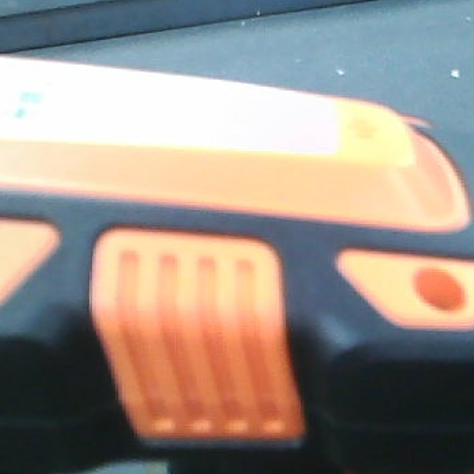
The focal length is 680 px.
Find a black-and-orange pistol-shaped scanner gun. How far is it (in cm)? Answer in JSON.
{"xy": [116, 264], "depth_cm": 6.6}
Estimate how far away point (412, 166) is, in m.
0.080
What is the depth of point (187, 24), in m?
0.730
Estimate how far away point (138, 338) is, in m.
0.065
